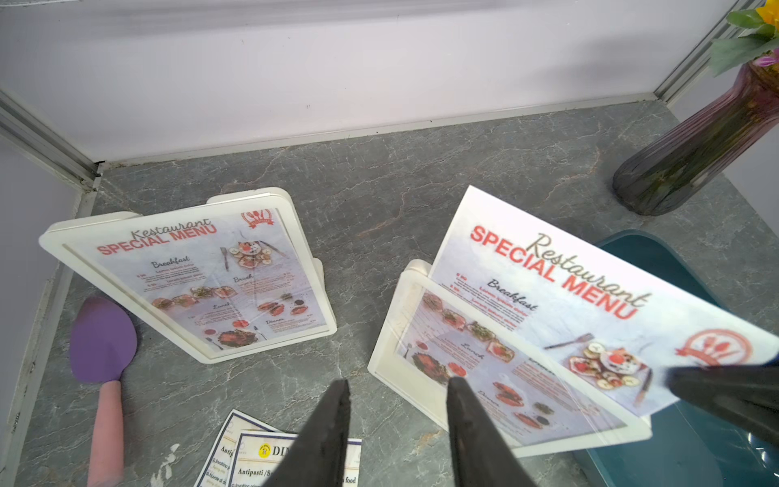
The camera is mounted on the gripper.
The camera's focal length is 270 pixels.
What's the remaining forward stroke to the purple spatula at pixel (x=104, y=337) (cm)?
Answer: It's 19.4 centimeters.
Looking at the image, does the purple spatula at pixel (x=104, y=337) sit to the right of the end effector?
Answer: No
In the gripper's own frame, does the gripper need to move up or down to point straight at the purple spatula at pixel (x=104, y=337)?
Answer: The gripper should go down.
